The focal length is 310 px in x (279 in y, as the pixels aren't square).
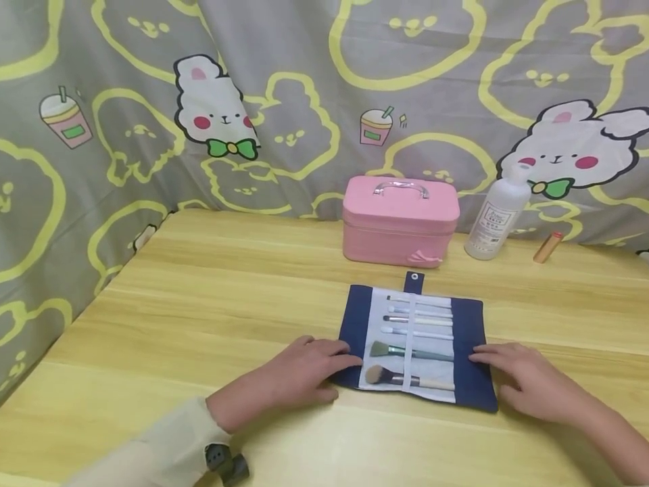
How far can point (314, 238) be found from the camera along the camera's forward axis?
65.4cm

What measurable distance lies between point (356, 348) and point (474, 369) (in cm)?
17.0

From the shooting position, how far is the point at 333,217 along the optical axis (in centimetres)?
68.6

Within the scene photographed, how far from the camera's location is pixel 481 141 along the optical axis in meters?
0.511

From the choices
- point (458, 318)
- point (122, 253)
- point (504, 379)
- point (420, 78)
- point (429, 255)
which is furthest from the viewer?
point (122, 253)

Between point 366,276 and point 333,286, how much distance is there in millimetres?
64

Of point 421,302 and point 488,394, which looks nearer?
point 488,394

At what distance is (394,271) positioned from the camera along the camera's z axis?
574 mm

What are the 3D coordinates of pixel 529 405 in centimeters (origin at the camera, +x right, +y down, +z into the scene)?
(23.2, 20.3, 33.9)

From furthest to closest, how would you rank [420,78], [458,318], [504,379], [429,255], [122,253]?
1. [122,253]
2. [429,255]
3. [458,318]
4. [420,78]
5. [504,379]

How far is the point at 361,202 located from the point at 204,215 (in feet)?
1.276

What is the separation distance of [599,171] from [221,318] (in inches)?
26.79

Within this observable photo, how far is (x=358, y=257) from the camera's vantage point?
59.6 cm

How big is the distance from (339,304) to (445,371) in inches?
7.75

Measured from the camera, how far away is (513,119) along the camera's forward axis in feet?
1.565

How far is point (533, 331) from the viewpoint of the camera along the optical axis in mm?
477

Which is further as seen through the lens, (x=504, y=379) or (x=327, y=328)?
(x=327, y=328)

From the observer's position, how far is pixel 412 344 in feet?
1.518

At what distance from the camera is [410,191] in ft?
1.785

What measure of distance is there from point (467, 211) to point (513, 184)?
12.5 centimetres

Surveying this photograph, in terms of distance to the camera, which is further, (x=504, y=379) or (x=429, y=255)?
(x=429, y=255)

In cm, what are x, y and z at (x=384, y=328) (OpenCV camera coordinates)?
(9.5, 14.8, 48.8)

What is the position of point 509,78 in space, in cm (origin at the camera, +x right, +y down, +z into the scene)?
(26.7, -26.5, 43.8)
